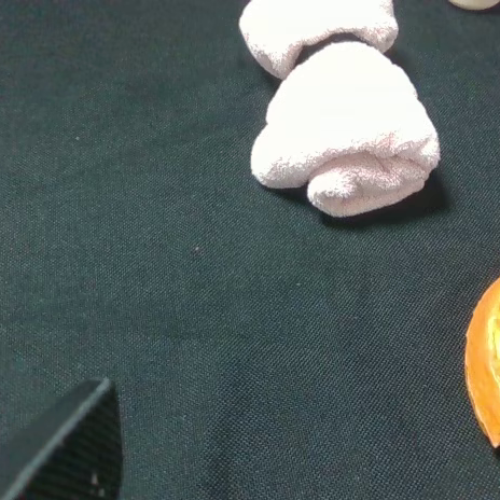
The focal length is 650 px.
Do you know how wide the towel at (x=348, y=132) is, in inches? around 4.2 in
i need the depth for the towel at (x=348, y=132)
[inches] around 14.2 in
